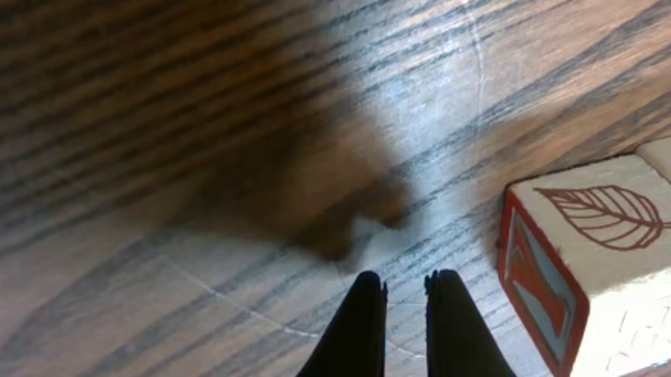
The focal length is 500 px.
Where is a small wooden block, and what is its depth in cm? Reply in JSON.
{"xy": [618, 260], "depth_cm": 8.2}
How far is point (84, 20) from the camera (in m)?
0.061
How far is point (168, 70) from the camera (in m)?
0.067
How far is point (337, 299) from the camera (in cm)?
10.4
